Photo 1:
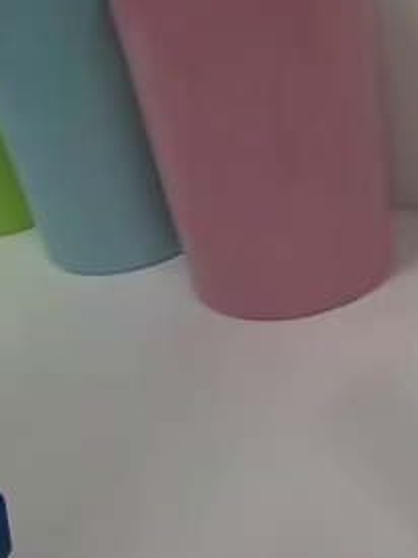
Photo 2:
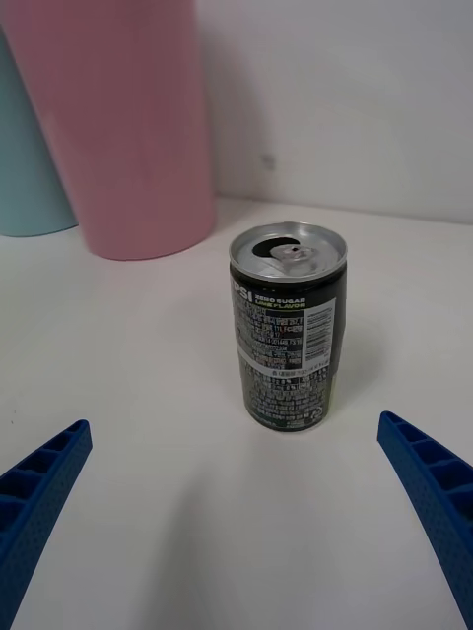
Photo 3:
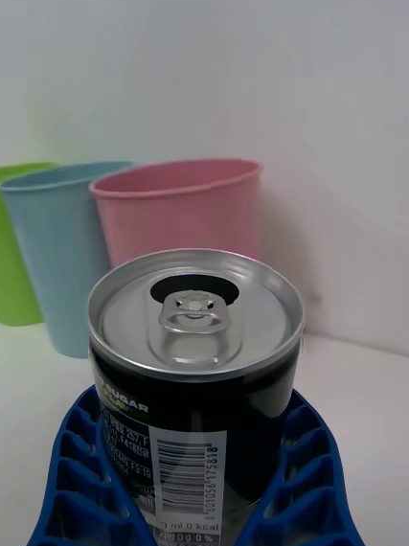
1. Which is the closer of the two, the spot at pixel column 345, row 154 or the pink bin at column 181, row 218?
pink bin at column 181, row 218
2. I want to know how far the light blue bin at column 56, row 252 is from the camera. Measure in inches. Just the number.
16.1
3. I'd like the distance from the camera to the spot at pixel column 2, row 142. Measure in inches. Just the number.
26.2
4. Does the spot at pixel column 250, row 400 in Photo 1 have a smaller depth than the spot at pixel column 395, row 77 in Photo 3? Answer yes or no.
No.
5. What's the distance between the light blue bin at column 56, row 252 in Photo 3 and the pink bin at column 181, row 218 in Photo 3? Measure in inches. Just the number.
7.2
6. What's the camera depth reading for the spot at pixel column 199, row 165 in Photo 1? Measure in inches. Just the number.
18.9
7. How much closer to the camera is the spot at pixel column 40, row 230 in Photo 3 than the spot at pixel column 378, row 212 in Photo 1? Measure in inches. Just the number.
4.7
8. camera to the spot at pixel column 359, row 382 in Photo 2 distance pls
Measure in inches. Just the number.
9.4
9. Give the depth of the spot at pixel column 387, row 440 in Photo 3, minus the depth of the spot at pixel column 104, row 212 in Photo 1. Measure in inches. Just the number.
-10.8
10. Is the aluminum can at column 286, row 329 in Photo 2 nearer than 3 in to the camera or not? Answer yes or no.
No.
